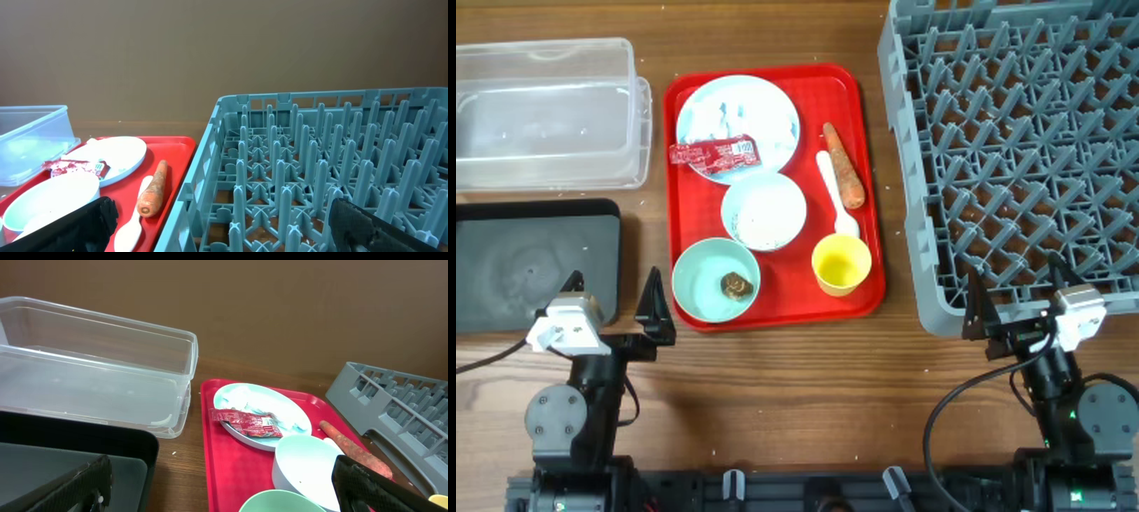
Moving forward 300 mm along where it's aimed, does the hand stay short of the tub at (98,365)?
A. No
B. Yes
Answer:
A. No
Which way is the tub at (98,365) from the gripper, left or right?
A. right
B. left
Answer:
B. left
